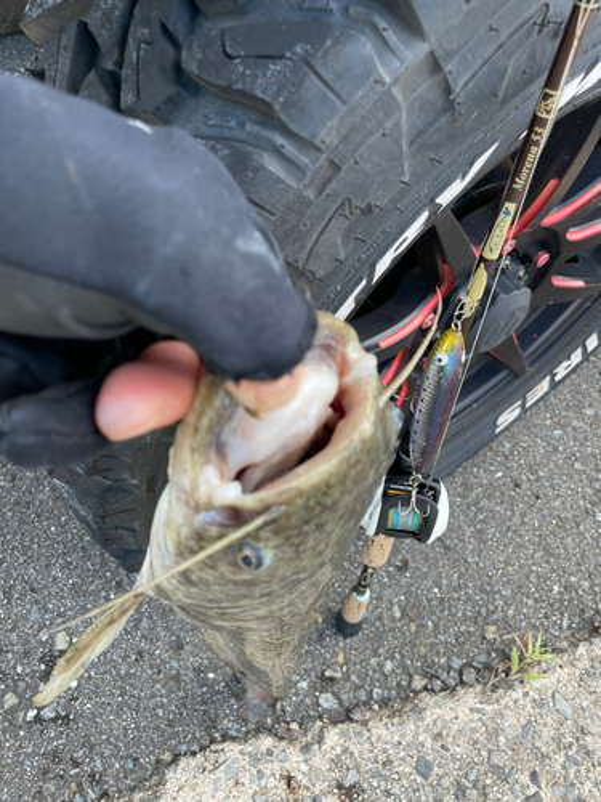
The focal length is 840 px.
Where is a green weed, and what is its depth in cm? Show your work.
Position in the image: (524, 660)
Edges: (491, 682), (547, 647)
Span in the image = sqrt((547 - 491)^2 + (682 - 647)^2) = 66 px
Physical span ≈ 5.4 cm
Distance = focal length * physical span / span in the image = 840 * 5.4 / 66 = 68.7 cm
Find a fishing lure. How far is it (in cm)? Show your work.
Position in the image: (436, 398)
Edges: (415, 475), (454, 323)
Span in the image = sqrt((454 - 415)^2 + (475 - 323)^2) = 157 px
Physical span ≈ 9.5 cm
Distance = focal length * physical span / span in the image = 840 * 9.5 / 157 = 50.8 cm
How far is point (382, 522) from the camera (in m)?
0.552
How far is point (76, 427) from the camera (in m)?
0.332
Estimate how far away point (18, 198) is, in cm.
26.6
